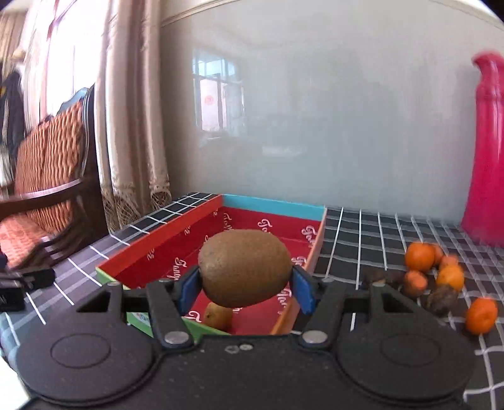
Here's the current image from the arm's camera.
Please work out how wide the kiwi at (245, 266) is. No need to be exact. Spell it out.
five centimetres
